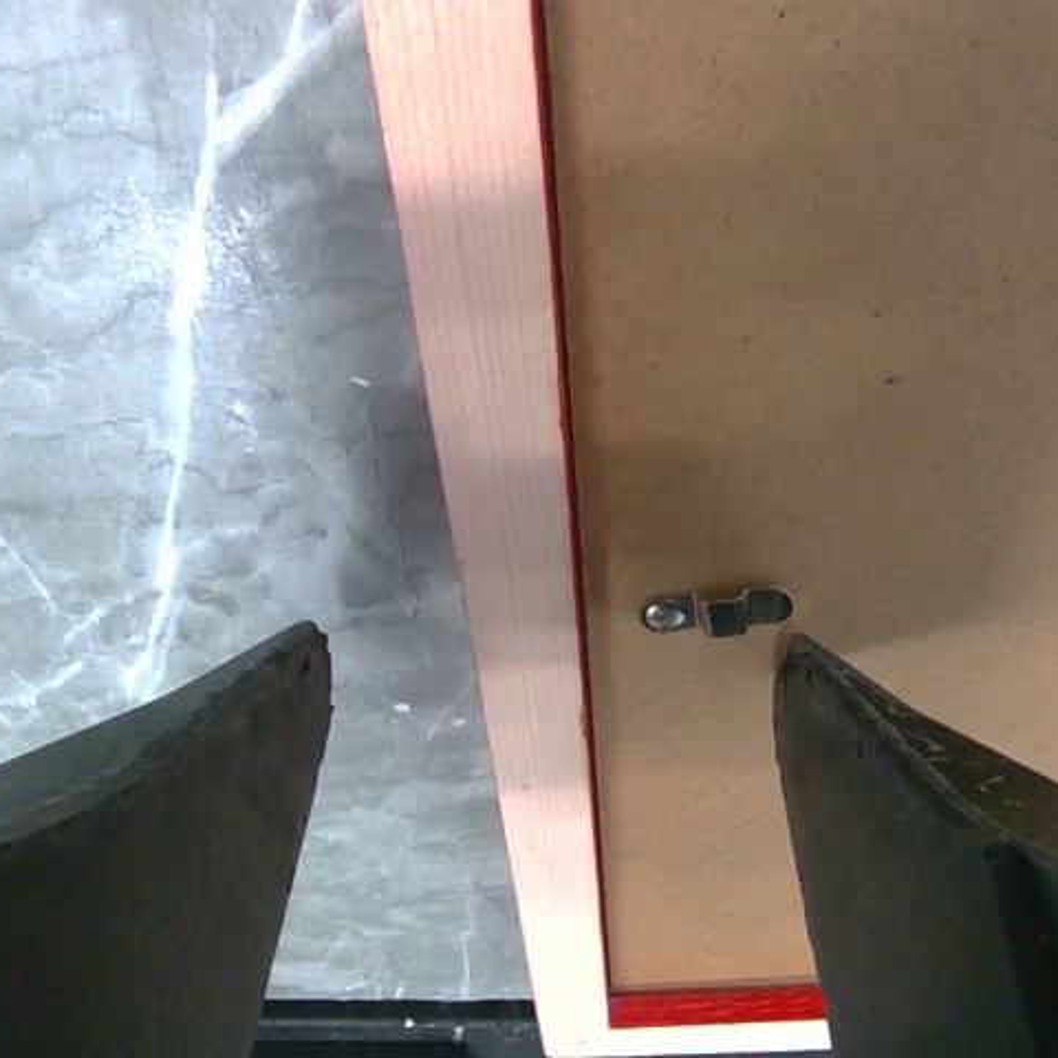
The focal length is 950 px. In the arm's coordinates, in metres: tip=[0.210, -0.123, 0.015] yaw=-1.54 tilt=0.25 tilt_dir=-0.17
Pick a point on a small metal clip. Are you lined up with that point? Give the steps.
Small metal clip: pixel (673, 611)
Going straight down, the gripper lands at: (551, 646)
Offset right in the image ≈ 0.018 m
Offset up in the image ≈ 0.007 m
Image right, in the arm's axes = (cos(yaw), sin(yaw)) = (cos(-1.54), sin(-1.54)) = (0.031, -1.000)
Image up, in the arm's axes = (-sin(yaw), cos(yaw)) = (1.000, 0.031)
Move = offset right * image right + offset up * image up = 0.018 * (0.031, -1.000) + 0.007 * (1.000, 0.031) = (0.008, -0.018) m
New position = tip + move = (0.210, -0.123) + (0.008, -0.018) = (0.218, -0.141) m
Distance to move = sqrt(0.008^2 + (-0.018)^2) = 0.01970 m
Lined up (within 0.02 m)? 0.01970 < 0.02, so yes
